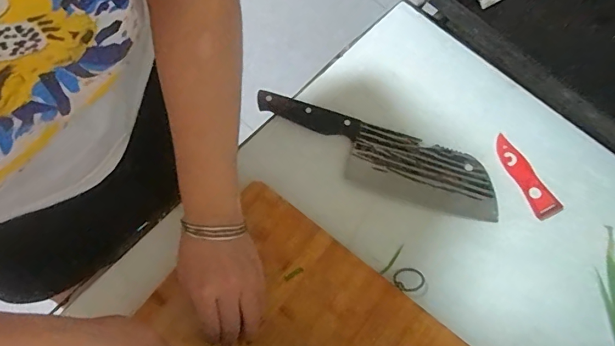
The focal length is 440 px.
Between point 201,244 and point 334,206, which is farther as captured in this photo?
point 334,206

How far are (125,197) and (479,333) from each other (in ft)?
1.374

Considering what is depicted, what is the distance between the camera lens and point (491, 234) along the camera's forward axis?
1.590 ft

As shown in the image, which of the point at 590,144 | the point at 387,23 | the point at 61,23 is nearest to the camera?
the point at 61,23

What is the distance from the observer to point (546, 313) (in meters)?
0.449

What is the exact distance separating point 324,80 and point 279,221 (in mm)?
195

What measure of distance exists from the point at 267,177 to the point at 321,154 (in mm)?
70

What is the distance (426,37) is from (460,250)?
11.11 inches

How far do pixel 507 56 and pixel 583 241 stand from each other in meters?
0.227

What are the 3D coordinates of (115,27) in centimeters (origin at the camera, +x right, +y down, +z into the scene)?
(-12.8, -9.7, 29.0)

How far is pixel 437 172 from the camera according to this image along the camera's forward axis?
19.95 inches

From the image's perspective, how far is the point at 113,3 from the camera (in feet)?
0.908

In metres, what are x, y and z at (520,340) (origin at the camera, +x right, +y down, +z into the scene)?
(0.215, 0.169, 0.443)

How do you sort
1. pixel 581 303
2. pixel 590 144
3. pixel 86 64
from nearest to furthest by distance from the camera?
pixel 86 64, pixel 581 303, pixel 590 144

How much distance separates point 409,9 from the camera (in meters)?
0.592

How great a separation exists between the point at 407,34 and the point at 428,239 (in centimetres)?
27.3

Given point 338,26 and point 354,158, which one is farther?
point 338,26

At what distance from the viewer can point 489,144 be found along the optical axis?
51.7cm

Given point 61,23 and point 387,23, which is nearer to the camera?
point 61,23

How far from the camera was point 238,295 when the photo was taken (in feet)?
1.289

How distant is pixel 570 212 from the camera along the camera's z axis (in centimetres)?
49.2

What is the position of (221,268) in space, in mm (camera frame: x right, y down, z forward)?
(-77, 85, 391)

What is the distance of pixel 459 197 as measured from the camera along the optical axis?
500mm
